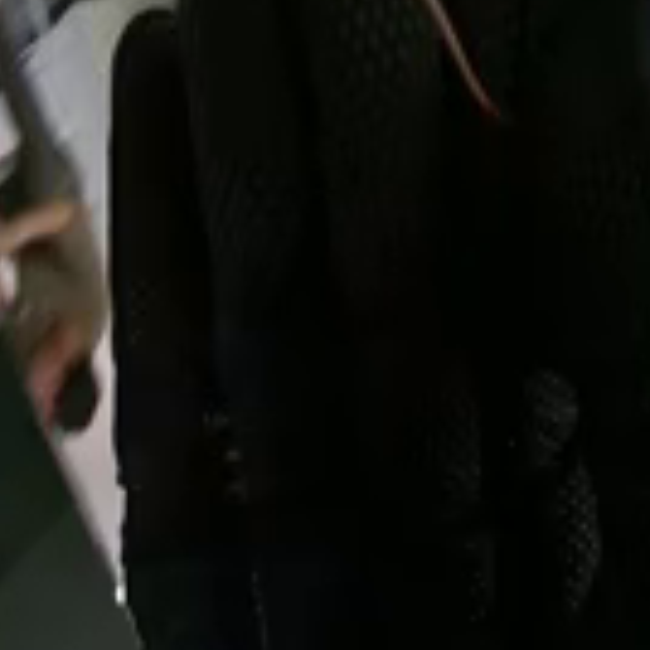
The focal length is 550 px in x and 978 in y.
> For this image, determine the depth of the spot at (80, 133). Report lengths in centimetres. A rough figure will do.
Looks like 269 centimetres.
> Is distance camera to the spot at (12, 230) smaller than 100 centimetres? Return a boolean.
False
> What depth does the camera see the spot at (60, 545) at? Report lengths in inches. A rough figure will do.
The camera is 29 inches from the spot at (60, 545).
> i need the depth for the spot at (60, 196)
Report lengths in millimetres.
Its depth is about 2441 millimetres.
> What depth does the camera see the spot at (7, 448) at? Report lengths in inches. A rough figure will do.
Estimated at 28 inches.
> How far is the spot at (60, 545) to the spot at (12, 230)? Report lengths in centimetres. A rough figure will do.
My estimate is 199 centimetres.
